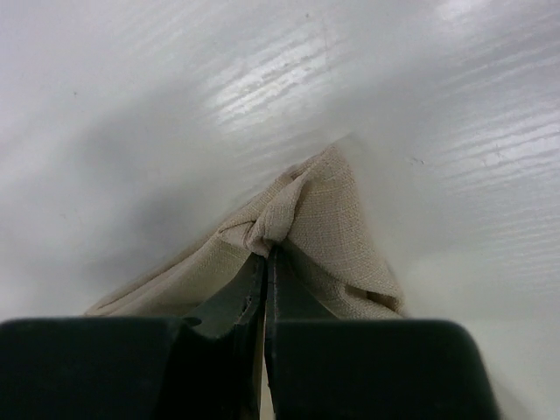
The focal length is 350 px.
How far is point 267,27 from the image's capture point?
11.6cm

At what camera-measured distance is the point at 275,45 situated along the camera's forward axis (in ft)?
0.387

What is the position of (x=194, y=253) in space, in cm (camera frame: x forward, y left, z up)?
(16.5, 4.1, -1.9)

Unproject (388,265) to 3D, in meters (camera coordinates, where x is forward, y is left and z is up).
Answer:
(0.145, -0.045, -0.022)

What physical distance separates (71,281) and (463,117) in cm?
21.7

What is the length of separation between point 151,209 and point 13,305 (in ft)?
0.492

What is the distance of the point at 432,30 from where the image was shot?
0.345 feet

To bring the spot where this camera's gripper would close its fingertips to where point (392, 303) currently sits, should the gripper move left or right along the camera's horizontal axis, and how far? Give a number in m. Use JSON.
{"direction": "right", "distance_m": 0.053}

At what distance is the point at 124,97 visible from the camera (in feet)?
0.461

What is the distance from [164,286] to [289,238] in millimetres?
77

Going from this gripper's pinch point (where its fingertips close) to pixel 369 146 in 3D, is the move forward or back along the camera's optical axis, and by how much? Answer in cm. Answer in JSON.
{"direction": "back", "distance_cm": 2.3}

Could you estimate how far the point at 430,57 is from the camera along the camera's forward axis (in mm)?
108

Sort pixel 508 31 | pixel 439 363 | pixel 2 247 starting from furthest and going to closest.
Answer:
pixel 2 247
pixel 508 31
pixel 439 363

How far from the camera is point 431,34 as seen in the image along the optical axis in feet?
0.347

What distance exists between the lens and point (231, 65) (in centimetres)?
12.4

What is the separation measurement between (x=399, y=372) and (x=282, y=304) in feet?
0.186

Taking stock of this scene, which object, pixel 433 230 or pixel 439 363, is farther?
pixel 433 230

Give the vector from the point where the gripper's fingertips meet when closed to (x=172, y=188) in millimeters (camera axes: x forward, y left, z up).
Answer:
(6, 44, 30)

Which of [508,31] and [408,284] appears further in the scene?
[408,284]

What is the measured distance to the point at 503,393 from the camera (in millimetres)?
162

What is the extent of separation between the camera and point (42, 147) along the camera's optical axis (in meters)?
0.163

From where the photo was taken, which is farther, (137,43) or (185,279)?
(185,279)

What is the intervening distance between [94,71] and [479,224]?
0.162 meters

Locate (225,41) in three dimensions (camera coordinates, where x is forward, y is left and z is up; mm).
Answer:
(121, 20, 60)

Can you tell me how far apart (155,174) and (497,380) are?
7.23 inches

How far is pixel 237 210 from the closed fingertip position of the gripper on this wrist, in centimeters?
2.5

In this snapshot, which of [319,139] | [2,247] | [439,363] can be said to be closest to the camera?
[439,363]
